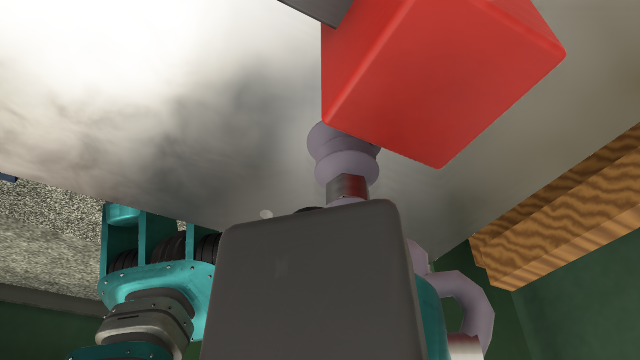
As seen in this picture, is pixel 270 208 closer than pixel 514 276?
Yes

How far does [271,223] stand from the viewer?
70 mm

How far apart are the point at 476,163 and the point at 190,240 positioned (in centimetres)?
48.6

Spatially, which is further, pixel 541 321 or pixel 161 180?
pixel 541 321

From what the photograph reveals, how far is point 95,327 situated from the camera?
2562mm

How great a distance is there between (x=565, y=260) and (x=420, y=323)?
1371 millimetres

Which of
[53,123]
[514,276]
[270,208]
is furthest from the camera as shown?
[514,276]

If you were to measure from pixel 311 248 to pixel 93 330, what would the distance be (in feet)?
9.83

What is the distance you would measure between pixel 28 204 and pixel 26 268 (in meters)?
0.68

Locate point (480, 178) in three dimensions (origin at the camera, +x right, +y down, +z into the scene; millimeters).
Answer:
(167, -2, 428)

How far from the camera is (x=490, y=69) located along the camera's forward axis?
0.304ft

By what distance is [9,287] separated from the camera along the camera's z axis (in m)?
2.44

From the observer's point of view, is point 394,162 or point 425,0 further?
point 394,162

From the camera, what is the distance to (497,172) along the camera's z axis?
42.0cm

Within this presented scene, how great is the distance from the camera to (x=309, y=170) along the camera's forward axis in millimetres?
417

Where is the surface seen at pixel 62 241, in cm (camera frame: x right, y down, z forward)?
(-130.9, 31.3, 209.1)

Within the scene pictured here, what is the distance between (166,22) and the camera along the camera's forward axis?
29.6cm

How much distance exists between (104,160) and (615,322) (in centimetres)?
183.7

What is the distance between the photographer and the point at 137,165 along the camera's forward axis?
0.41 m

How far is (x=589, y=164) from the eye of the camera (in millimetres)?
1244

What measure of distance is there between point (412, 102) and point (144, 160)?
36.3 cm

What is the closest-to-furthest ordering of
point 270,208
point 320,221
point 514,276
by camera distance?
point 320,221 → point 270,208 → point 514,276

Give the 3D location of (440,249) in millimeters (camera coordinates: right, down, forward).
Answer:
(157, 90, 534)
